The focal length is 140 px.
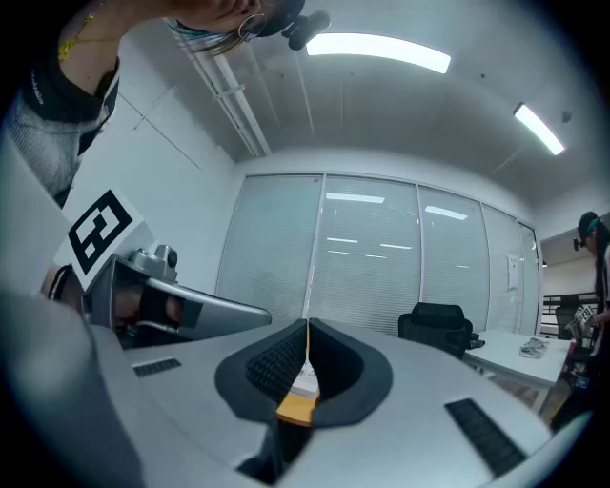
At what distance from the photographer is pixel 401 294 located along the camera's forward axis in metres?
1.156

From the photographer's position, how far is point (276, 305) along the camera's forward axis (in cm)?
129.7

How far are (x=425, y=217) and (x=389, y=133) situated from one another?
1.312m

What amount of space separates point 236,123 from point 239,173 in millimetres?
660

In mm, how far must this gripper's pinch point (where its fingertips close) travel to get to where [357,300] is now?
1286

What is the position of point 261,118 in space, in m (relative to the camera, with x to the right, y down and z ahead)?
(-0.692, -1.900, 1.713)

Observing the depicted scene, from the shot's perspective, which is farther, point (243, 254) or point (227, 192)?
point (227, 192)

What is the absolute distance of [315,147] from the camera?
1667 millimetres

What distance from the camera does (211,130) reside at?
118.1 centimetres

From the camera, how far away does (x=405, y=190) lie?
1.387 metres

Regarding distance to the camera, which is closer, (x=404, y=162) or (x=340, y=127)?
(x=404, y=162)

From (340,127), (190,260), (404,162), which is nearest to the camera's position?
(190,260)

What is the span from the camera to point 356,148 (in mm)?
1580

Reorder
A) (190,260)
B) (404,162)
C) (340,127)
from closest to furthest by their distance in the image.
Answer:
(190,260)
(404,162)
(340,127)

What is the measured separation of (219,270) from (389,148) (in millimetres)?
2582

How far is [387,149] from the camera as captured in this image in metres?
1.525

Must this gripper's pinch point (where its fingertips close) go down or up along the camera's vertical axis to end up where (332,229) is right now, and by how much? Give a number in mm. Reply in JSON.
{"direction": "up", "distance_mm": 201}

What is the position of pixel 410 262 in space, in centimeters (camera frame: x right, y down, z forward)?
(99.3, 17.8, 121.1)

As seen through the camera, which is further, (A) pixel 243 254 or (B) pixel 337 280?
(A) pixel 243 254

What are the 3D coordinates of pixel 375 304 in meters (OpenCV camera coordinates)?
(0.613, 0.548, 1.179)

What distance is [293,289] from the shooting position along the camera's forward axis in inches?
51.94

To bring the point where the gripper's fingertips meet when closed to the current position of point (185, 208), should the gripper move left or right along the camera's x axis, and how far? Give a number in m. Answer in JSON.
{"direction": "left", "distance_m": 1.139}

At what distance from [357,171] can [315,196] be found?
23.30 inches

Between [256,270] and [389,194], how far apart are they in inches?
63.92

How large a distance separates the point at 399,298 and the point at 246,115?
2.428 m

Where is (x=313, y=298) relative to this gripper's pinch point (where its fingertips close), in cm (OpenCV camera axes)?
(6.0, 45.4, 117.5)

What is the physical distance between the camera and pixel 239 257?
1471 mm
